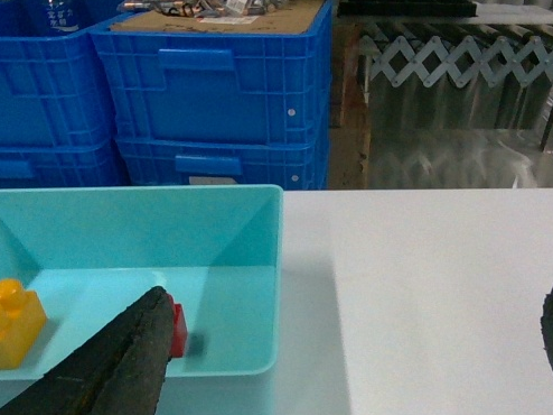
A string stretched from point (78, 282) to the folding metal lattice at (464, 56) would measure 4 ft.
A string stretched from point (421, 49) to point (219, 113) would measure 3 ft.
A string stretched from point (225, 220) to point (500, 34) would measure 4 ft.
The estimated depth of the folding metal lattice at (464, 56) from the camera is 5 ft.
